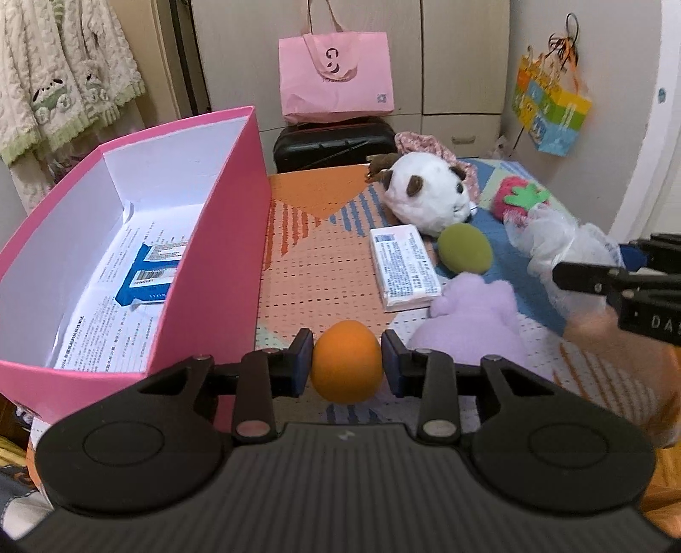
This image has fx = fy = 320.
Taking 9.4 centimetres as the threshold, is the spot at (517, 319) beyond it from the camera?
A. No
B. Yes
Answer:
B
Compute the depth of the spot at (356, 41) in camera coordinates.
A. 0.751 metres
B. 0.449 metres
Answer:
A
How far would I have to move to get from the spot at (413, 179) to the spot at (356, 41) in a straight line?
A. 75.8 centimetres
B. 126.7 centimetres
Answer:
A
